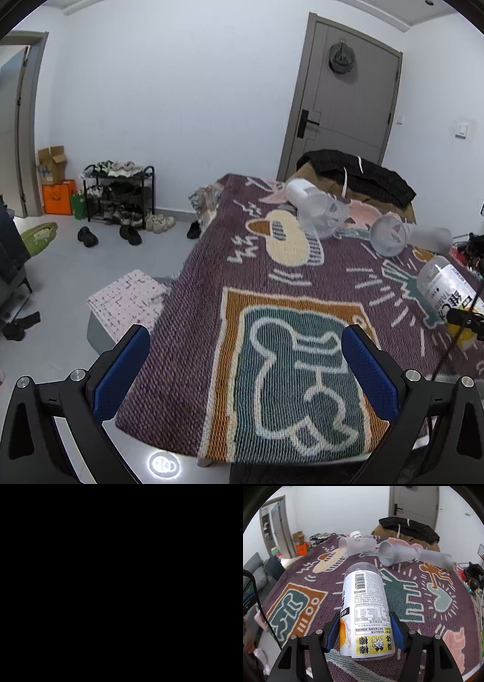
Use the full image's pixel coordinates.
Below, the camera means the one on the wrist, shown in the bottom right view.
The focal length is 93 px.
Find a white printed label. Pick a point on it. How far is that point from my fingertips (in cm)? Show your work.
Where the fingertips would meet: at (365, 615), depth ≈ 12.9 cm
White printed label: at (366, 606), depth ≈ 9.0 cm
Forward = object depth - fingertip depth = 9.0 - 12.9 = -3.9 cm
Right of the fingertips ≈ 0.0 cm
Down from the fingertips ≈ -2.0 cm
Distance = sqrt(forward^2 + right^2 + down^2) = sqrt((-3.9)^2 + 0.0^2 + (-2.0)^2) = 4.4 cm
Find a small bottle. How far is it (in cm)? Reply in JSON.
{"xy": [356, 534], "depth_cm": 37.8}
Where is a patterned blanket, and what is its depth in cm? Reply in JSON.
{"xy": [295, 594], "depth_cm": 21.8}
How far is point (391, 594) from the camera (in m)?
0.224
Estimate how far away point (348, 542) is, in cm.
28.6
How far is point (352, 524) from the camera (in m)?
1.417
